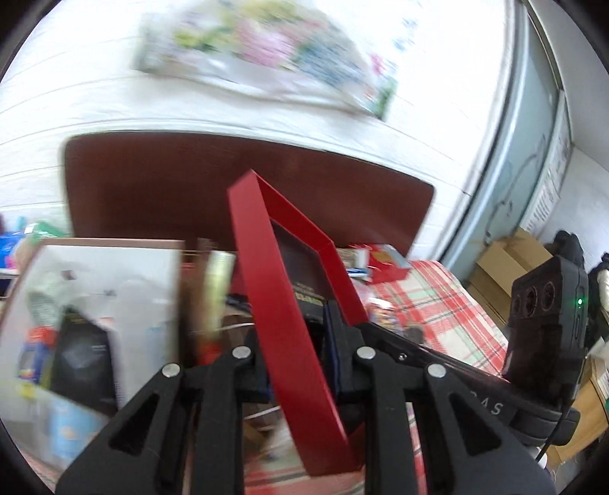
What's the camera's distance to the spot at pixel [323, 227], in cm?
49.6 centimeters or so.
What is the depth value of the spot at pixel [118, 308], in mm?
Estimated at 202 millimeters.
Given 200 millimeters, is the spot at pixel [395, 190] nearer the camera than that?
no
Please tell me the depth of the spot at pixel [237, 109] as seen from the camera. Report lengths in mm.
I'd say 327 millimeters.
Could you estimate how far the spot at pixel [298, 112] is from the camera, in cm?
Its depth is about 36.6 centimeters.
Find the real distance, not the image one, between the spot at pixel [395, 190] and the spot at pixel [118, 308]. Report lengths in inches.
Close to 22.1 inches.
